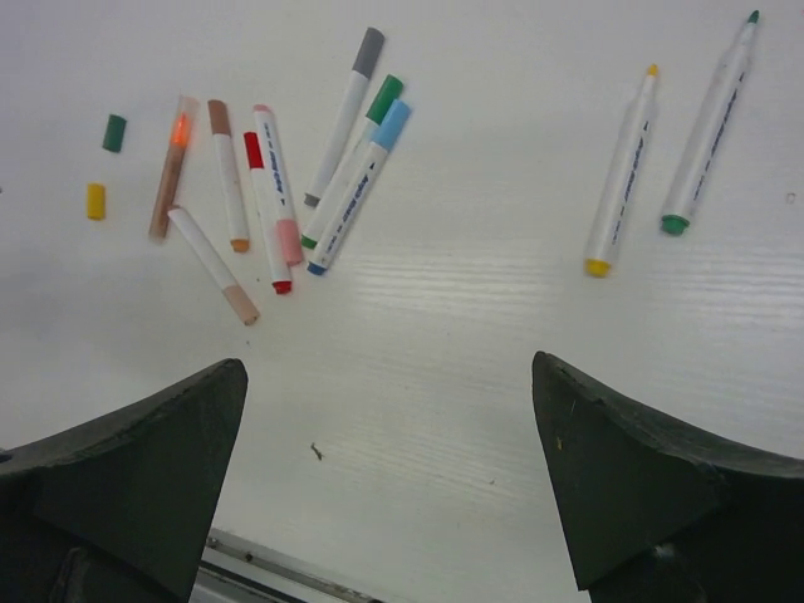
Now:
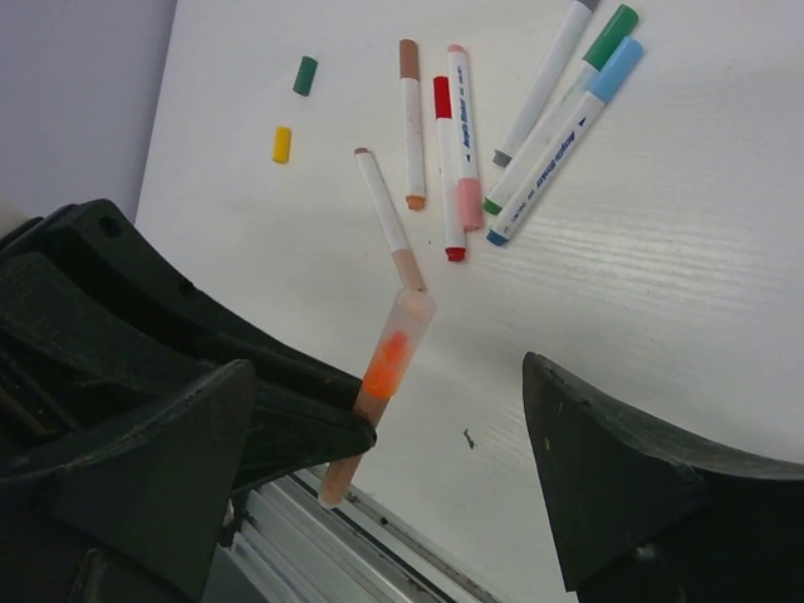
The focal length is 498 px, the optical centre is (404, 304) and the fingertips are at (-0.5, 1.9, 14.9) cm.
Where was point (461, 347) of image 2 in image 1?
[297, 367]
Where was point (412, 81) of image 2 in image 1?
[224, 136]
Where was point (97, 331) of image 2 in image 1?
out of view
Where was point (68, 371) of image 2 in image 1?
out of view
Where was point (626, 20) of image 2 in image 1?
[393, 87]
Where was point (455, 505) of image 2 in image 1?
[313, 517]
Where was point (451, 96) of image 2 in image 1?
[261, 149]
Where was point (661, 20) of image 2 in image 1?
[421, 87]
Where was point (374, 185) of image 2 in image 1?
[193, 234]
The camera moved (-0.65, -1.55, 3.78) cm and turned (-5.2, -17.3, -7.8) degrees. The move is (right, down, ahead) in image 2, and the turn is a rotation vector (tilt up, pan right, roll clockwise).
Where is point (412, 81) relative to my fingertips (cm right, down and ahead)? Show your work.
In image 1: (224, 136)
Lens distortion: small
With the camera's turn undone = (224, 136) rotated by (5.2, 17.3, 7.8) degrees = (404, 82)
Shift in x = 404 - 412 = -8 px, too small to triangulate
Depth by eye ≈ 34.0 cm
Right of the camera ≈ 0.6 cm
Down from the camera ≈ -15.4 cm
Offset = (right, down, depth) - fingertips = (0.6, -15.4, 34.0) - (-0.5, 1.9, 14.9) = (1.1, -17.3, 19.1) cm
Between the fingers? no
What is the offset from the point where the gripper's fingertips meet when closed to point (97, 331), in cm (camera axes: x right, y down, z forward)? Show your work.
In image 1: out of view, so can't triangulate
Depth by eye ≈ 14.0 cm
Right of the camera = (x - centre x) × depth / focal length = (97 - 404) × 14.0 / 498 = -8.6 cm
Down from the camera = (y - centre y) × depth / focal length = (331 - 304) × 14.0 / 498 = 0.8 cm
Offset = (right, down, depth) - fingertips = (-8.6, 0.8, 14.0) - (-0.5, 1.9, 14.9) = (-8.1, -1.1, -0.9) cm
Between the fingers? no
